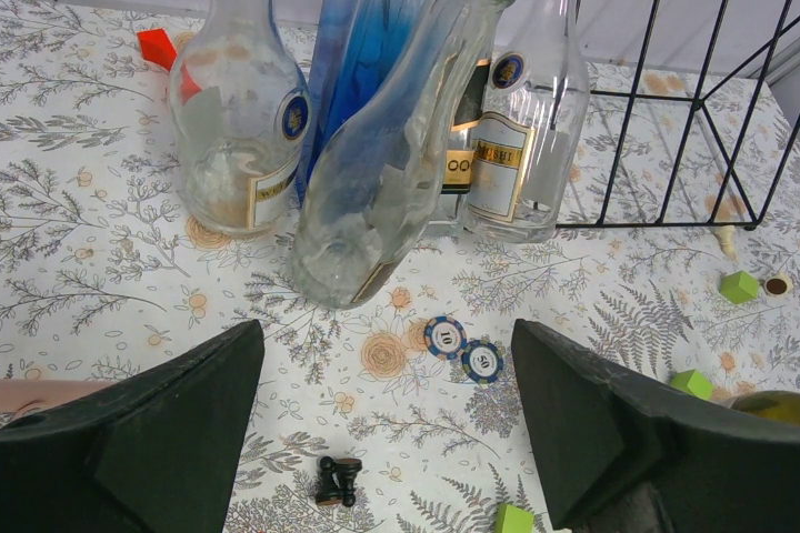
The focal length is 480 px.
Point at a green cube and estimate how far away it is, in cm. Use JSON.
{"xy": [737, 285], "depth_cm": 53.7}
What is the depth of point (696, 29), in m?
0.66
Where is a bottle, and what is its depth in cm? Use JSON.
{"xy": [240, 102], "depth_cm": 28.1}
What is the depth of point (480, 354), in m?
0.43
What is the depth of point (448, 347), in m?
0.42
